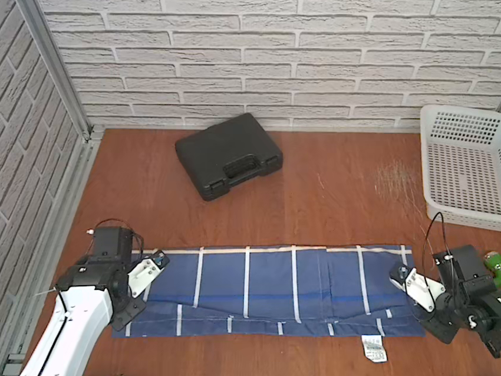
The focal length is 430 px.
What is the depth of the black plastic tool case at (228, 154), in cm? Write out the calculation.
Endpoints: (186, 173), (271, 135)
Physical size ≈ 24.8 cm
Size in the image = √((271 - 186)² + (173 - 135)²) = 93 px
Distance from the camera = focal length × physical size / size in the image = 430 × 24.8 / 93 = 114.7 cm
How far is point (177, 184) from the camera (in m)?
1.111
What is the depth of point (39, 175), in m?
1.036
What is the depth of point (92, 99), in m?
1.189
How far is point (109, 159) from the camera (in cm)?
116.8
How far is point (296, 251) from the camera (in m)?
0.957
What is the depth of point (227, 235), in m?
1.018
